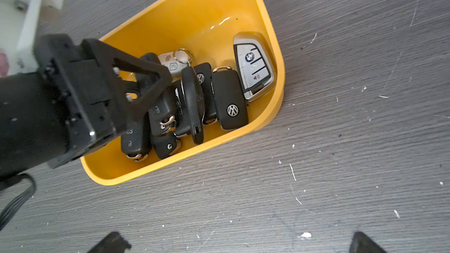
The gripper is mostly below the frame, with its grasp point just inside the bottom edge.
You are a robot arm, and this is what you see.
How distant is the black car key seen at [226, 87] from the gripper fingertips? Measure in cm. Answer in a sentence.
The straight-line distance between the gripper tips and the black car key seen at [226, 87] is 17.5 cm.

